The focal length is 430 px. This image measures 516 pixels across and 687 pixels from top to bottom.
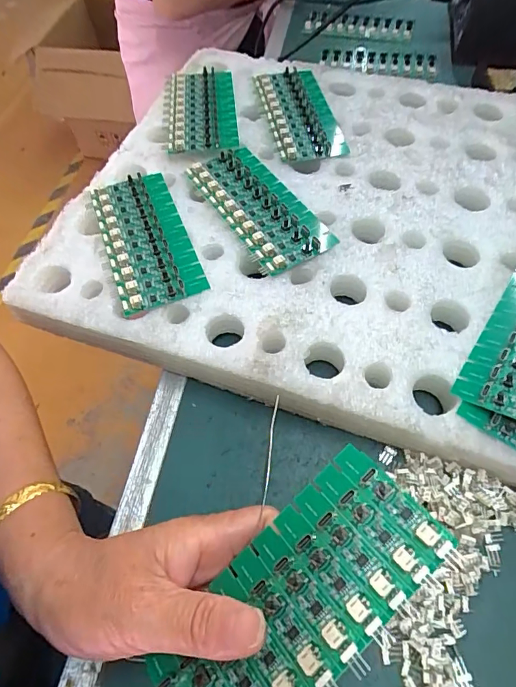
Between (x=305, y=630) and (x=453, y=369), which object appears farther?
(x=453, y=369)

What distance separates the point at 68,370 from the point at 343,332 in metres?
1.004

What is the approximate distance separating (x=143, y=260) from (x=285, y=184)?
140mm

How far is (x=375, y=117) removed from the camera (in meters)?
0.413

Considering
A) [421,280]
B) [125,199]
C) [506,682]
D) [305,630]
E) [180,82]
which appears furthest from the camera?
[180,82]

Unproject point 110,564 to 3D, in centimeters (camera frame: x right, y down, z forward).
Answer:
(-6.6, 10.0, 19.5)

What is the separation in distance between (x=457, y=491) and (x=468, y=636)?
0.072 metres

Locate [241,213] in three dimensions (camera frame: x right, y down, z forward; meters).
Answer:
(-0.013, -0.102, 0.340)

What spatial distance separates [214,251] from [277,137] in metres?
0.141

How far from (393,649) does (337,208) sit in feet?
0.976

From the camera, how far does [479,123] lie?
0.400 m

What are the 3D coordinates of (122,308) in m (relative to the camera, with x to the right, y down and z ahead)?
(-0.095, -0.025, 0.304)

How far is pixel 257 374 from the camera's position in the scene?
0.275m

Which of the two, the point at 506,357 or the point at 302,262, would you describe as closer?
the point at 506,357

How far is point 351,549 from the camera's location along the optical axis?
0.193 m

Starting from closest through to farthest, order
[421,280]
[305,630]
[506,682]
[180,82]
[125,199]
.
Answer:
1. [305,630]
2. [506,682]
3. [421,280]
4. [125,199]
5. [180,82]

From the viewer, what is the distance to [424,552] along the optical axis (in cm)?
18.3

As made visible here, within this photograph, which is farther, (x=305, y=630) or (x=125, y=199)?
(x=125, y=199)

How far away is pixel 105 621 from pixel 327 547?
0.099 m

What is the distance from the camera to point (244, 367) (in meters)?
0.278

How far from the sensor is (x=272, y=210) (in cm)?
34.6

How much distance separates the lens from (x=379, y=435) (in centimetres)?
27.1

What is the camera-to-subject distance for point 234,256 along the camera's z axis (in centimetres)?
32.6
